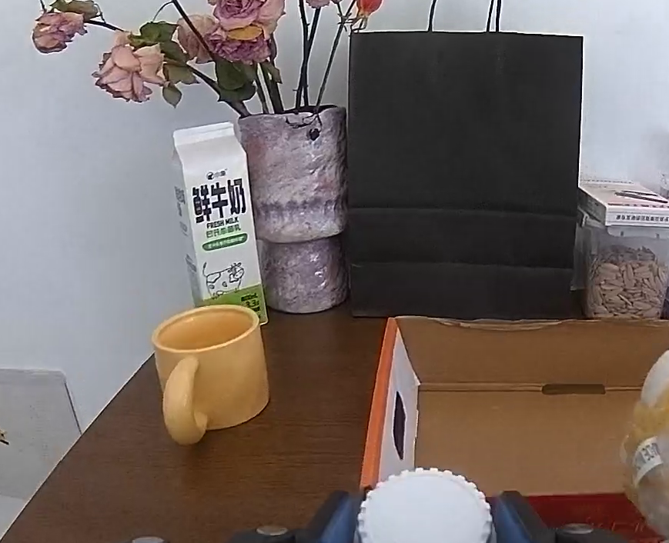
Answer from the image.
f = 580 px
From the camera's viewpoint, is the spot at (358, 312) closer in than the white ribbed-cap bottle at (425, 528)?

No.

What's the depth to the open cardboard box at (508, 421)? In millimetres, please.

445

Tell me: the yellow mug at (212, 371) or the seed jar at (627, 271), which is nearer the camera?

yellow mug

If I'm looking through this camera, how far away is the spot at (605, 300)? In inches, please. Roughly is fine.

24

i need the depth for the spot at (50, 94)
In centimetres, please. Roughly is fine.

80

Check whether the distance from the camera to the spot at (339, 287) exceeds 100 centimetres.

No.

